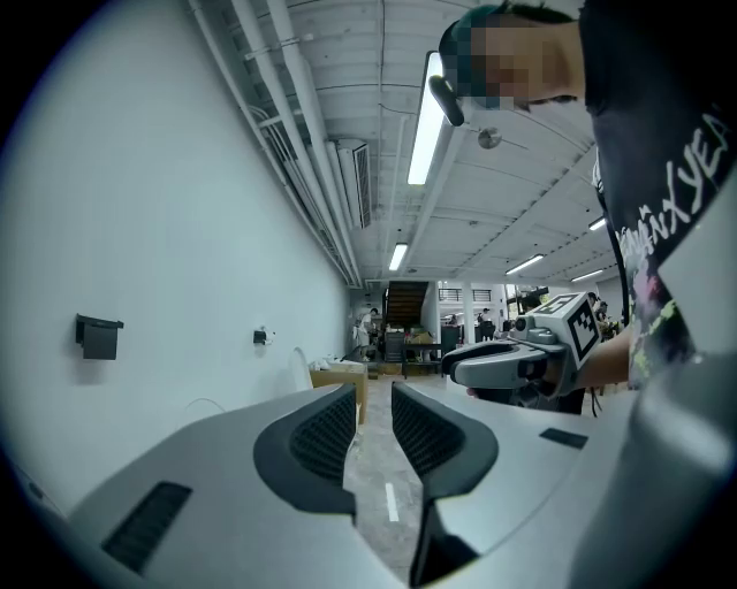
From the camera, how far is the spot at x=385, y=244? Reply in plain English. Approximately 3.31 meters.
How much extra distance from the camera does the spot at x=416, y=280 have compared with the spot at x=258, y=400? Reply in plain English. Something like 3.69 meters.
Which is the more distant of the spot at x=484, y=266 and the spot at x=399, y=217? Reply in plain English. The spot at x=484, y=266 is further.
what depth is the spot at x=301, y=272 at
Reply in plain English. Estimated at 2.21 meters.
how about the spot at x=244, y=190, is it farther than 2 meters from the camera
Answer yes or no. no
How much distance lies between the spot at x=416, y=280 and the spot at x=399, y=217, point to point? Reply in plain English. Just about 2.47 meters.
